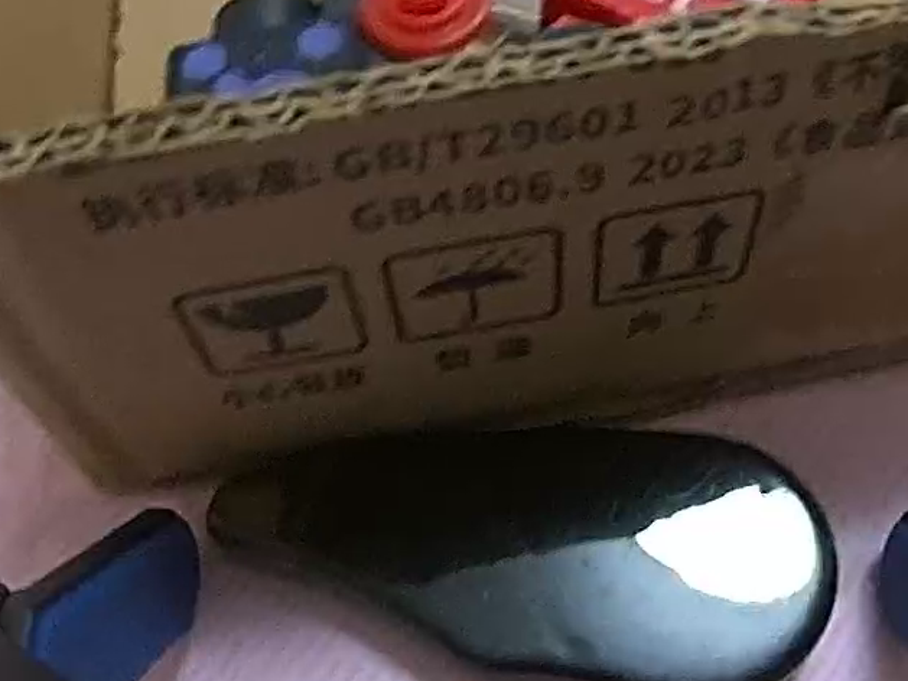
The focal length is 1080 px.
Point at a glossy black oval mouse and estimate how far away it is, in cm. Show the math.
Pixel: (537, 550)
Edges: (208, 529), (836, 579)
Size in pixels = √((836 − 208)² + (579 − 529)²) = 630 px
True size ≈ 8.7 cm
Depth = focal length × true size / size in pixels = 1080 × 8.7 / 630 = 14.9 cm
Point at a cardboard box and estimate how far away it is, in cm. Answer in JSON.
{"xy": [697, 221], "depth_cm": 12.2}
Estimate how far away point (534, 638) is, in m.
0.133
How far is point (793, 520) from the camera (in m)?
0.141
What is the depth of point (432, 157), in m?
0.103
